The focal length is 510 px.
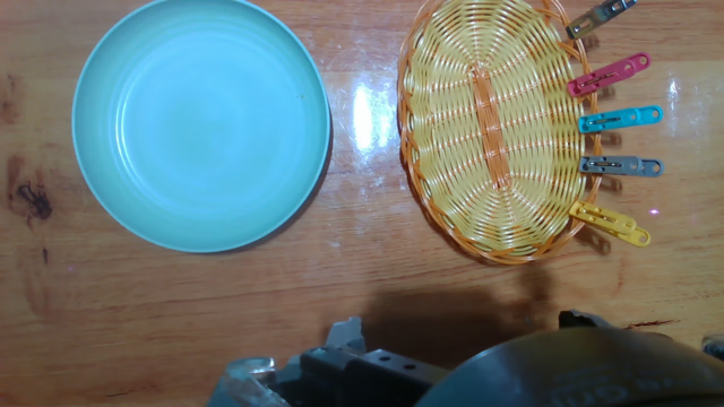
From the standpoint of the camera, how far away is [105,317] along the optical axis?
0.430 m

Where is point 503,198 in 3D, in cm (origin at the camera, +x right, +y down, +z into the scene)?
(11.2, -0.7, 42.5)

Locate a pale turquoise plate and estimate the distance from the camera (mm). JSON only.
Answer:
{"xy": [203, 122], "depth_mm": 422}

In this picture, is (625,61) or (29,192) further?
(29,192)

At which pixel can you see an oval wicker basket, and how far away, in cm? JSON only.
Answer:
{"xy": [496, 124], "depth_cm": 41.8}

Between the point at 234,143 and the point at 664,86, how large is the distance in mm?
357

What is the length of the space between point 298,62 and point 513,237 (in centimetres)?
22.3

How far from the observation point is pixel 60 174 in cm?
42.8

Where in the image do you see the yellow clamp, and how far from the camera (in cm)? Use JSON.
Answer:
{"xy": [612, 222], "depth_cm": 36.2}

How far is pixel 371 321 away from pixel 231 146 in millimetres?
187

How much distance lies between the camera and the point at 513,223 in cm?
42.2

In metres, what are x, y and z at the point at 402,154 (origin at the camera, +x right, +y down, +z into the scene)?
(0.027, -0.044, 0.426)

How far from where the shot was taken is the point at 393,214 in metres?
0.427

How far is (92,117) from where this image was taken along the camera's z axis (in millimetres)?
409

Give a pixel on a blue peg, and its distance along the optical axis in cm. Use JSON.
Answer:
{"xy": [621, 119], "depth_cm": 36.1}

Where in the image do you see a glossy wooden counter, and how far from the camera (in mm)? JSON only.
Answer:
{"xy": [362, 282], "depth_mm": 429}

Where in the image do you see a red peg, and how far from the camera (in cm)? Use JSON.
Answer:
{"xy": [612, 74], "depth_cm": 36.6}

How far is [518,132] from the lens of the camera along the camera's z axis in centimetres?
41.9

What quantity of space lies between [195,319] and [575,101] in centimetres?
35.4

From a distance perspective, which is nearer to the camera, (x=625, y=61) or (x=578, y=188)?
(x=625, y=61)

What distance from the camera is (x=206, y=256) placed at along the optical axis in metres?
0.428

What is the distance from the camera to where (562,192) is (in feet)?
1.362
